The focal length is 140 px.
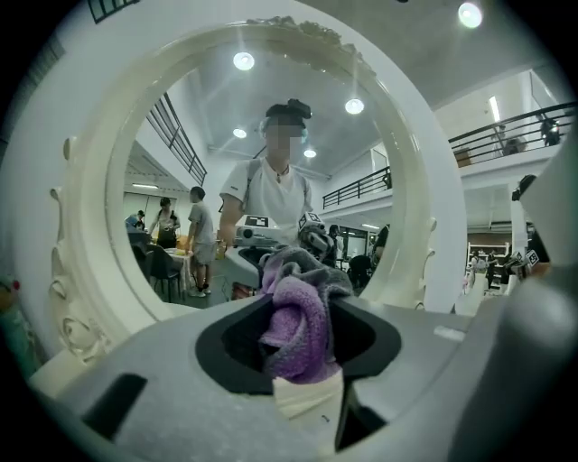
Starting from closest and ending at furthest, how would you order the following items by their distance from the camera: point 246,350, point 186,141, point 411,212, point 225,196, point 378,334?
point 378,334 < point 246,350 < point 411,212 < point 225,196 < point 186,141

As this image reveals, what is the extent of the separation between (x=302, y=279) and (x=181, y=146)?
189.76 inches

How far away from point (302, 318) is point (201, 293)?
275.3 cm

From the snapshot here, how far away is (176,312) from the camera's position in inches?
13.93

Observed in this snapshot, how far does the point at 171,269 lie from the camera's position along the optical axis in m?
1.455

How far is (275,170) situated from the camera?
608 millimetres

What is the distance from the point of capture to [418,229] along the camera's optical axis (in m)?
0.189

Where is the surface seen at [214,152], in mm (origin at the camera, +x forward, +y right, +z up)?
(5223, -3535, 3491)

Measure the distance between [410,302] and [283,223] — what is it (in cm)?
51.9

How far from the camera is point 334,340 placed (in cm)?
8.1

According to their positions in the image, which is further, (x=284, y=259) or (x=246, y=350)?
(x=284, y=259)

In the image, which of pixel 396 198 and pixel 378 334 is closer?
pixel 378 334

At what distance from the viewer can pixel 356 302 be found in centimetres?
8.2

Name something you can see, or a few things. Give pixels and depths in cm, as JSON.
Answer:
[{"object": "bunched cloth", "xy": [300, 324], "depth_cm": 8.1}]

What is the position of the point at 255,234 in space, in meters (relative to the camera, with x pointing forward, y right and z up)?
(0.270, -0.075, -0.009)

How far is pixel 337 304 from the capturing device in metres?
0.083

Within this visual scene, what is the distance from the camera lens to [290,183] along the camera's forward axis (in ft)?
2.061
